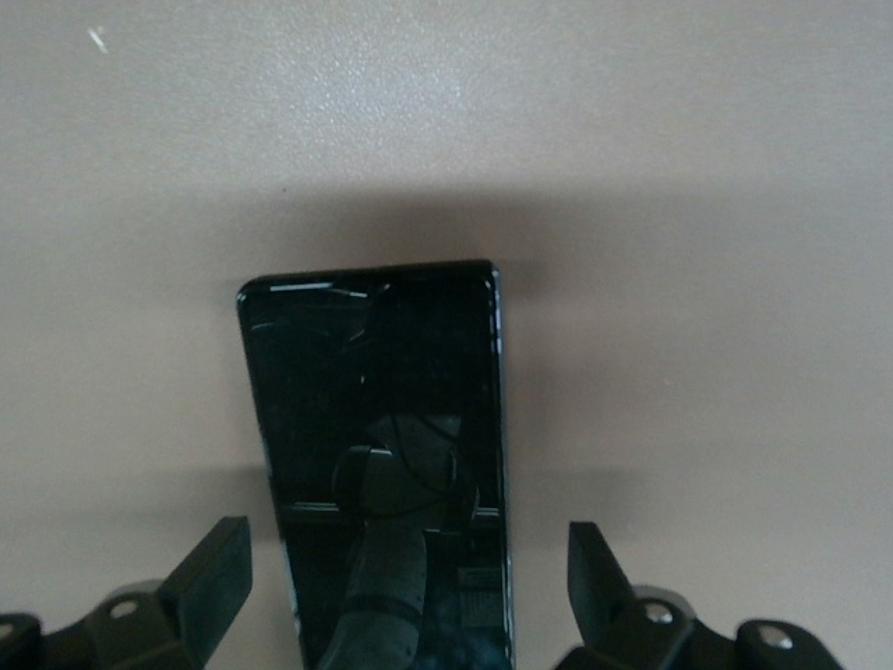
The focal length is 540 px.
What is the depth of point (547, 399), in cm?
16.4
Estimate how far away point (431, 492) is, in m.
0.159
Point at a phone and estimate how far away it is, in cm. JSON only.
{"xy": [377, 363], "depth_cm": 14.9}
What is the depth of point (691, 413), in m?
0.166
